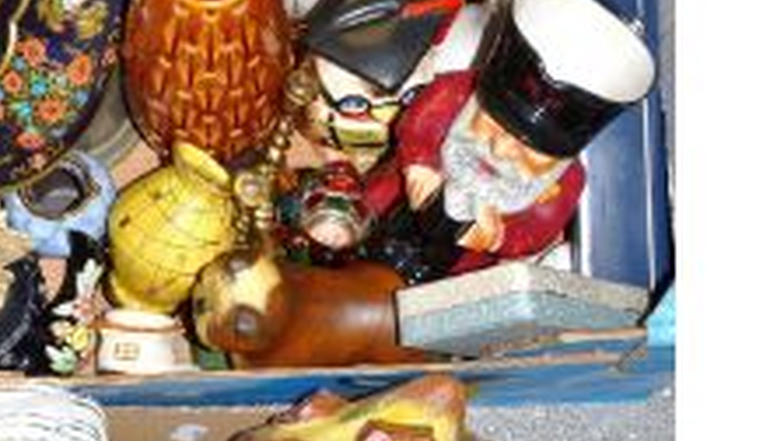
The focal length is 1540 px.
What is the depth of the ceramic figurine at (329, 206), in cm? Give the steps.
Endpoints: (326, 162), (326, 263)
Actual span ≈ 6.6 cm
Apparent span = 263 - 162 = 101 px
Depth = focal length * actual span / apparent span = 1540 * 6.6 / 101 = 100.6 cm
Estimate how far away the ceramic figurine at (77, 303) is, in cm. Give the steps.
Endpoints: (81, 231), (67, 375)
Actual span ≈ 9.6 cm
Apparent span = sqrt((81 - 67)^2 + (375 - 231)^2) = 145 px
Depth = focal length * actual span / apparent span = 1540 * 9.6 / 145 = 102.0 cm
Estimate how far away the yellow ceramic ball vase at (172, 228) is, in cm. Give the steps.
Endpoints: (176, 145), (176, 311)
Actual span ≈ 10.3 cm
Apparent span = 311 - 145 = 166 px
Depth = focal length * actual span / apparent span = 1540 * 10.3 / 166 = 95.6 cm
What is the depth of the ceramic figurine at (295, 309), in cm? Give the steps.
Endpoints: (190, 309), (396, 309)
Actual span ≈ 13.0 cm
Apparent span = 396 - 190 = 206 px
Depth = focal length * actual span / apparent span = 1540 * 13.0 / 206 = 97.2 cm
